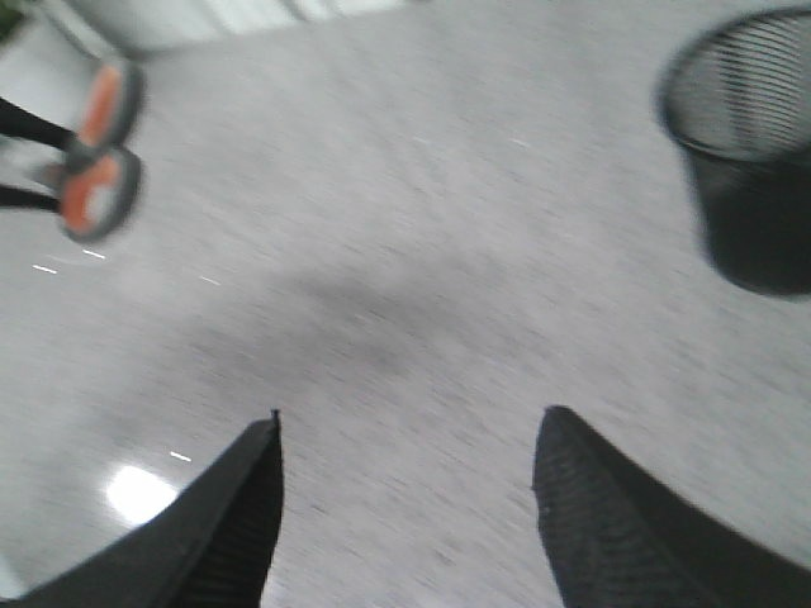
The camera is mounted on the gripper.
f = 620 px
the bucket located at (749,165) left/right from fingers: 5.3 inches to the right.
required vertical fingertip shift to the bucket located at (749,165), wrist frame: 1.2 inches up.
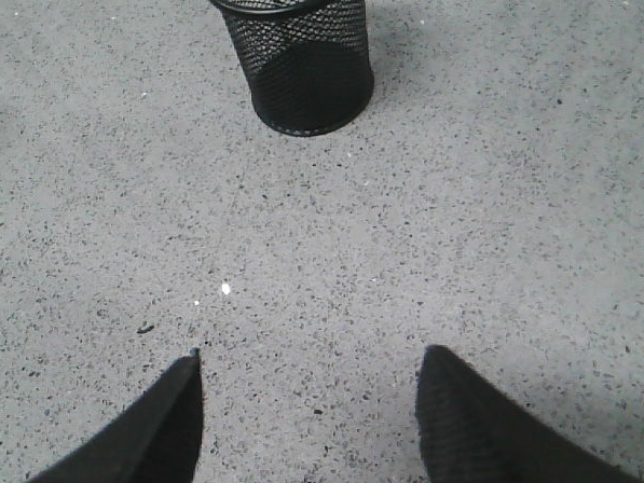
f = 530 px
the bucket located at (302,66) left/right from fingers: 0.1 inches to the left.
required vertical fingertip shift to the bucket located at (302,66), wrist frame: 2.4 inches up.
